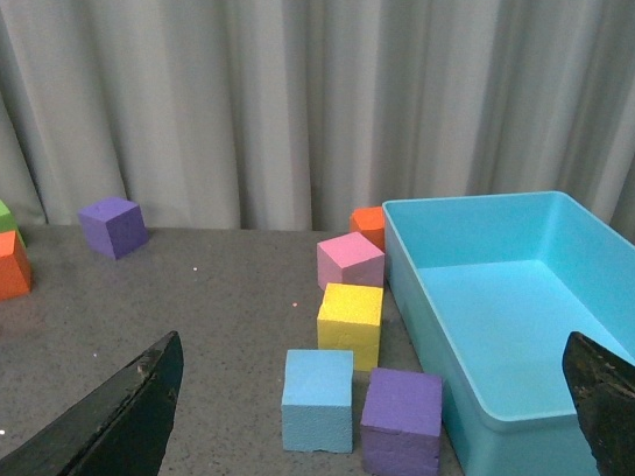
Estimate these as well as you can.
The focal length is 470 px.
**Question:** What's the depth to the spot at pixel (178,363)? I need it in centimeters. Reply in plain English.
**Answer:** The distance from the camera to the spot at pixel (178,363) is 10 cm.

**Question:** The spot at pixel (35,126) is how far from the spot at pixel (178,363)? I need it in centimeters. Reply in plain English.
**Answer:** The distance from the spot at pixel (178,363) to the spot at pixel (35,126) is 70 cm.

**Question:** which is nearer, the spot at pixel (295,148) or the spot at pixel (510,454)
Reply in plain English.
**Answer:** When the spot at pixel (295,148) and the spot at pixel (510,454) are compared by distance to the camera, the closer is the spot at pixel (510,454).

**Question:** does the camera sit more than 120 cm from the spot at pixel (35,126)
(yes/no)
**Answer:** No.

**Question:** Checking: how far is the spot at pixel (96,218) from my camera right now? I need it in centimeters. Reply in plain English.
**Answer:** In camera coordinates, the spot at pixel (96,218) has a depth of 63 cm.

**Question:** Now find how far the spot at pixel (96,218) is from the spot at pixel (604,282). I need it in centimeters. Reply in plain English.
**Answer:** Measured point to point, the spot at pixel (604,282) and the spot at pixel (96,218) are 64 cm apart.

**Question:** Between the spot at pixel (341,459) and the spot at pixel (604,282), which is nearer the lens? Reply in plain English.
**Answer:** The spot at pixel (604,282) and the spot at pixel (341,459) differ in depth, and the closer of them is the spot at pixel (341,459).

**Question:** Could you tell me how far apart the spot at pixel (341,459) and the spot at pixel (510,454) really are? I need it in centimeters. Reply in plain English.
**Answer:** The distance separating the spot at pixel (341,459) and the spot at pixel (510,454) is roughly 14 cm.

